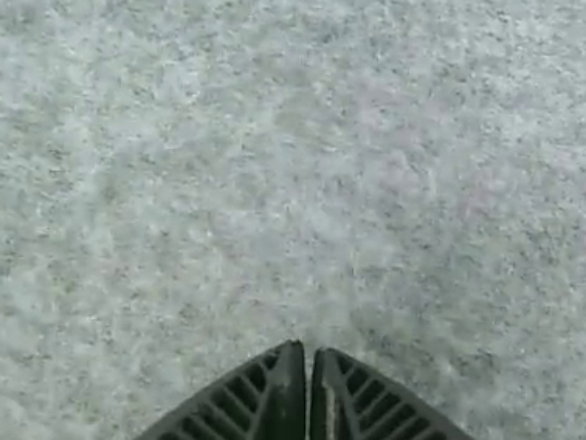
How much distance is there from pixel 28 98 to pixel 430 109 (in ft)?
0.381

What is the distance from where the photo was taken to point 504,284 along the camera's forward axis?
0.194 m

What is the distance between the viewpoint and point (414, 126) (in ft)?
0.703

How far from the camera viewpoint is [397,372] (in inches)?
7.06

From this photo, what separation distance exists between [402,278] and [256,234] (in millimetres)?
42

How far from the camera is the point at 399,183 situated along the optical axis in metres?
0.204

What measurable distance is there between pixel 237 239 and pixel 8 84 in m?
0.076

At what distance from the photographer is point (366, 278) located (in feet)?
0.620

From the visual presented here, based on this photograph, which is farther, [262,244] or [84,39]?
[84,39]

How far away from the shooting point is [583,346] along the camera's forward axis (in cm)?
19.0

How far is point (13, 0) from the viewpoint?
213 mm

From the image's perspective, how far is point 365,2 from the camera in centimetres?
23.3

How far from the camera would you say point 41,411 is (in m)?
0.165

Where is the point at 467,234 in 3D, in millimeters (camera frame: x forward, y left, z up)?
(200, -51, -4)

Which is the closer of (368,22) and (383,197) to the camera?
(383,197)

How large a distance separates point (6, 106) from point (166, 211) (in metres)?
0.052

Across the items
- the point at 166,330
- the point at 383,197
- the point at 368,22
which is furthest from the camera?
the point at 368,22

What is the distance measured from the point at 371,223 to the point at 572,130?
0.081m

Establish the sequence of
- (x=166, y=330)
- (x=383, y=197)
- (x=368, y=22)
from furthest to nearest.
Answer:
(x=368, y=22)
(x=383, y=197)
(x=166, y=330)

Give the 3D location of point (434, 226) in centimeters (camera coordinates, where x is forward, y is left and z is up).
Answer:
(19.9, -4.1, -0.2)

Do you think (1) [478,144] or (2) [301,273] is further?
(1) [478,144]

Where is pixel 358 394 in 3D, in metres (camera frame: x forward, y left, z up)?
(0.113, -0.011, -0.028)

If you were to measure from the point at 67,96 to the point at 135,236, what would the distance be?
1.83 inches
